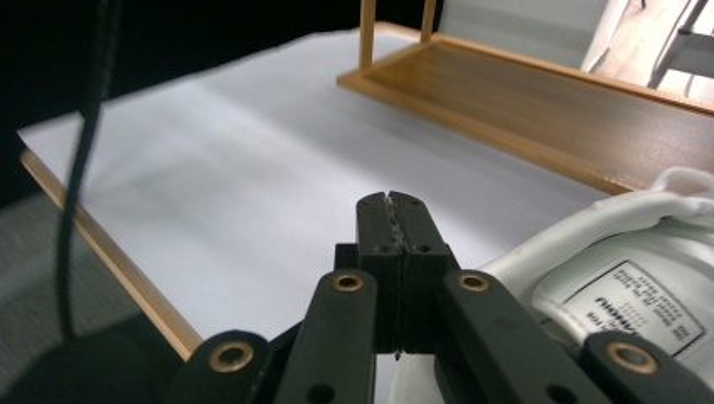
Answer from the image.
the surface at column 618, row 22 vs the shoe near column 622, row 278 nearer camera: shoe near column 622, row 278
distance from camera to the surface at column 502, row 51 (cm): 52
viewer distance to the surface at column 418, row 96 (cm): 41
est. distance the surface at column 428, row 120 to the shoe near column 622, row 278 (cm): 26
